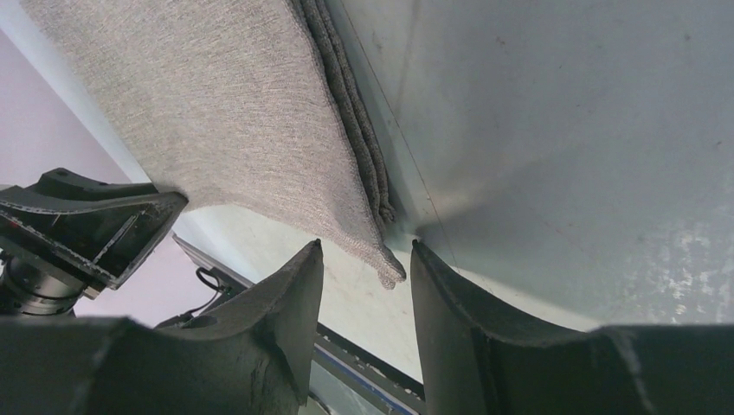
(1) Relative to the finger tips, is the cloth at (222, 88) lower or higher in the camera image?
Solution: higher
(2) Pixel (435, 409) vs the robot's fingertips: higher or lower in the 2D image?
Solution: lower
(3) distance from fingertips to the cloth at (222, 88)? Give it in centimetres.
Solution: 9.5
